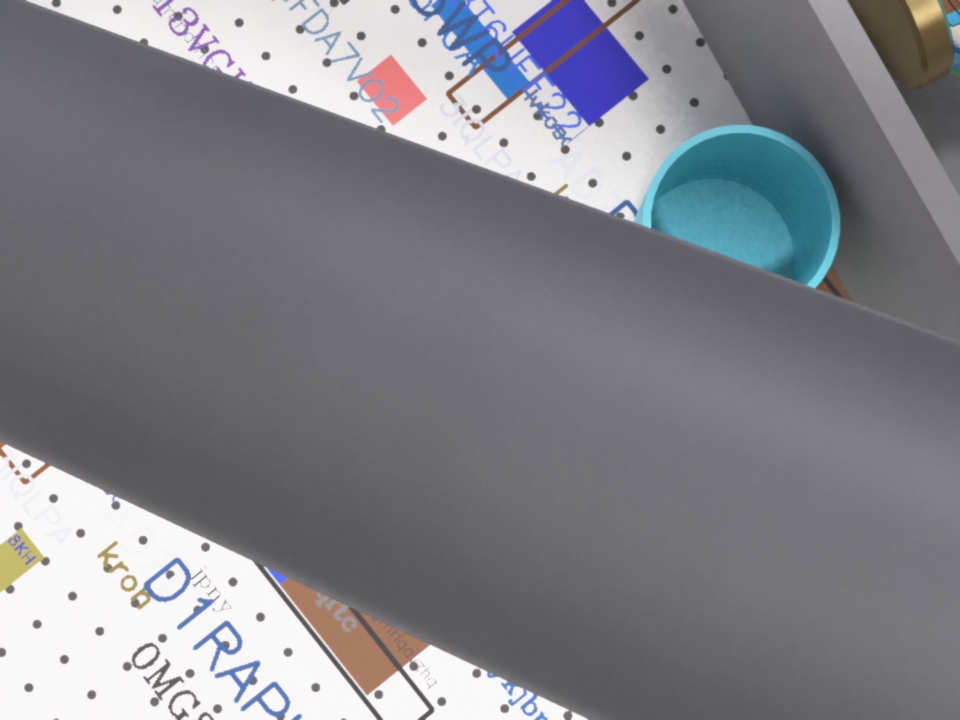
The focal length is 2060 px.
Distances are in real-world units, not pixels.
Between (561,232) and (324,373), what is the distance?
0.036m

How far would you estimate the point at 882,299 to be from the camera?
0.807 m

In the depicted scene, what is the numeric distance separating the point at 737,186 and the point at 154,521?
278 millimetres

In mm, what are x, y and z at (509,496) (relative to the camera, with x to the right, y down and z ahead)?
(4, 16, 249)

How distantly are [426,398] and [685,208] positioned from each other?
0.613 meters

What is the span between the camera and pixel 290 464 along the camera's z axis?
0.263 metres

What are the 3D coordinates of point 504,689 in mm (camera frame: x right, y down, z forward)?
(10, 135, 841)

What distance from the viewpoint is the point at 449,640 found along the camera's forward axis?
268 millimetres

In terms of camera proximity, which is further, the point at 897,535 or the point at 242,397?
the point at 242,397

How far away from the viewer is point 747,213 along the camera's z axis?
2.808 ft

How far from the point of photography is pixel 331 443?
0.259 m

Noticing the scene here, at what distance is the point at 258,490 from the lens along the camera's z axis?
0.879 feet

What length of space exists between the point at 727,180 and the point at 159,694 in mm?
316

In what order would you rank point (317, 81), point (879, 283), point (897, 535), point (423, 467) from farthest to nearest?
1. point (317, 81)
2. point (879, 283)
3. point (423, 467)
4. point (897, 535)

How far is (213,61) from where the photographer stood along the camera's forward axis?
2.842 feet

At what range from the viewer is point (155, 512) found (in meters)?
0.295

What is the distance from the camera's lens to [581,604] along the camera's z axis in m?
0.247

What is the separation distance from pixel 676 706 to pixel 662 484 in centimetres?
2.8

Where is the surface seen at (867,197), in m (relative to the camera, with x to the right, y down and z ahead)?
(0.141, -0.059, 0.752)

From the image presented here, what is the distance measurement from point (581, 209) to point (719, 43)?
1.938 feet

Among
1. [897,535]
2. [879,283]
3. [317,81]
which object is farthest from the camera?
[317,81]

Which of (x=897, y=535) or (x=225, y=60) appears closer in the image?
(x=897, y=535)

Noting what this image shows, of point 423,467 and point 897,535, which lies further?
point 423,467
